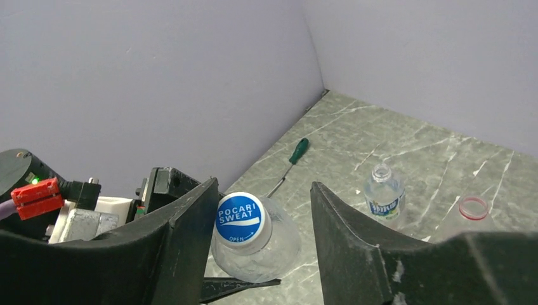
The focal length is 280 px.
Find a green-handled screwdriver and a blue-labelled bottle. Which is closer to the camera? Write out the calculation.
Green-handled screwdriver: pixel (301, 146), depth ≈ 80.9 cm
Blue-labelled bottle: pixel (384, 184), depth ≈ 47.1 cm
Compare the depths: 47.1 < 80.9
Answer: blue-labelled bottle
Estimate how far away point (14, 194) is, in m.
0.138
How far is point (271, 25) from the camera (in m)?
0.753
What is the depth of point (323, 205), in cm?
10.8
